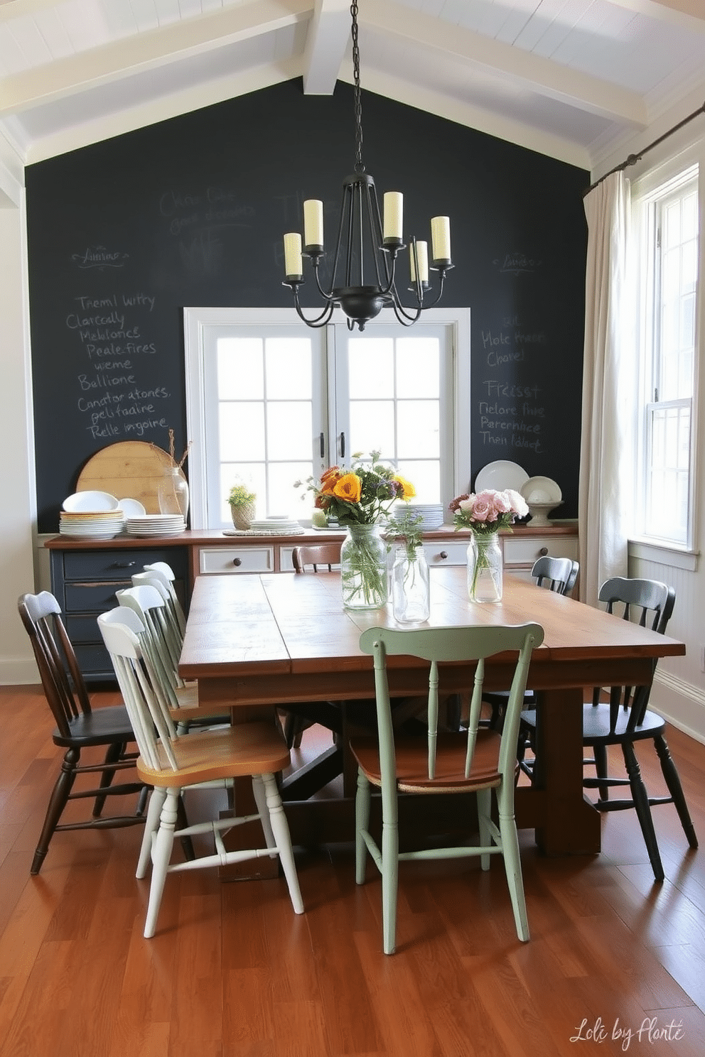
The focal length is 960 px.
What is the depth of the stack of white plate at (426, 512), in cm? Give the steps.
Opposite edges: (394, 515), (443, 517)
Real size: about 28.1 cm
Size in pixels = sqrt((443 - 394)^2 + (517 - 515)^2) = 49 px
Distance from the camera = focal length * real size / size in pixels = 960 * 28.1 / 49 = 550.5 cm
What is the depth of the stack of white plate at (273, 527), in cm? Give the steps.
Opposite edges: (250, 527), (303, 528)
Real size: about 29.0 cm
Size in pixels = sqrt((303 - 250)^2 + (528 - 527)^2) = 53 px
Distance from the camera = focal length * real size / size in pixels = 960 * 29.0 / 53 = 525.3 cm
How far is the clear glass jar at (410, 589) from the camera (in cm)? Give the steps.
Opposite edges: (406, 546), (407, 623)
Real size: about 23.7 cm
Size in pixels = sqrt((407 - 406)^2 + (623 - 546)^2) = 77 px
Distance from the camera = focal length * real size / size in pixels = 960 * 23.7 / 77 = 295.5 cm
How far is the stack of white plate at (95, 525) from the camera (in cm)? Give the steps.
Opposite edges: (58, 526), (124, 524)
Real size: about 35.7 cm
Size in pixels = sqrt((124 - 58)^2 + (526 - 524)^2) = 66 px
Distance from the camera = focal length * real size / size in pixels = 960 * 35.7 / 66 = 519.3 cm
